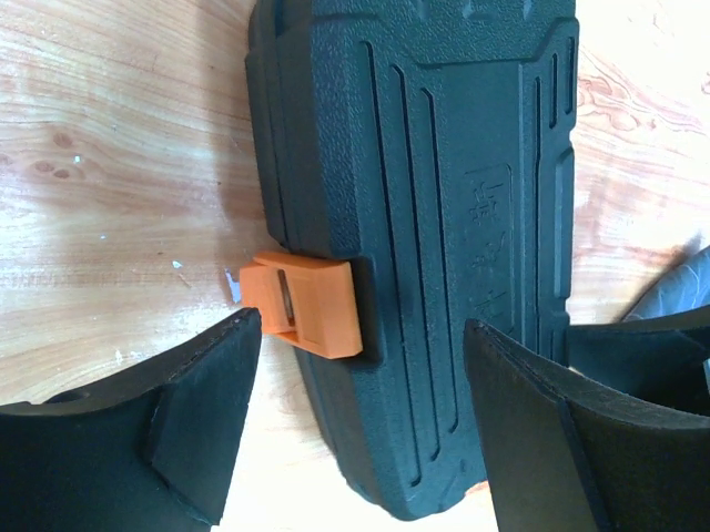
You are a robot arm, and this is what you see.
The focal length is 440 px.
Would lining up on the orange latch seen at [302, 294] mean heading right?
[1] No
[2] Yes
1

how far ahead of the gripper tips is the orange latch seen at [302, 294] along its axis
0.007 m

